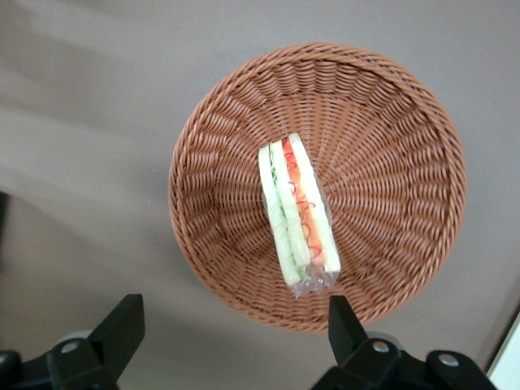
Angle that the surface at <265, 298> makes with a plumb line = 34°
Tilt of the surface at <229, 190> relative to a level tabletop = 5°
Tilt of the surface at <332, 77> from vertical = 31°
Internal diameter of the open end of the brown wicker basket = 275 millimeters
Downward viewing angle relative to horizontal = 79°
